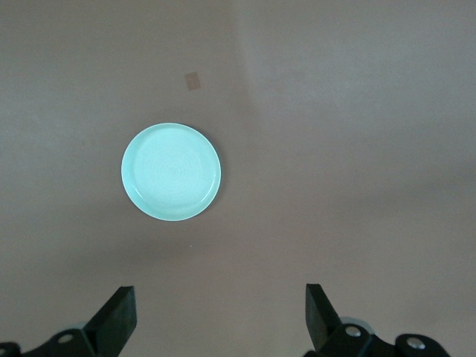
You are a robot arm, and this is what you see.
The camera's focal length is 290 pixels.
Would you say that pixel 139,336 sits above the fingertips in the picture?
no
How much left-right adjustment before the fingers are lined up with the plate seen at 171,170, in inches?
left by 4.8 in
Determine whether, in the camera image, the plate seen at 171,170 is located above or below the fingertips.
above
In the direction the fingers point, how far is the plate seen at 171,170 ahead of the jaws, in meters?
0.394 m
